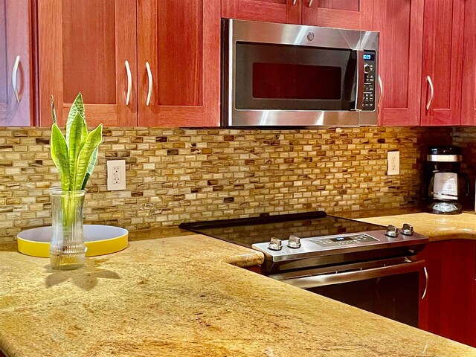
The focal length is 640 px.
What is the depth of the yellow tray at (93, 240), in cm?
217.6
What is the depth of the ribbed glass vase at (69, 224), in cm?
188.8
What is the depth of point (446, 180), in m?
3.084
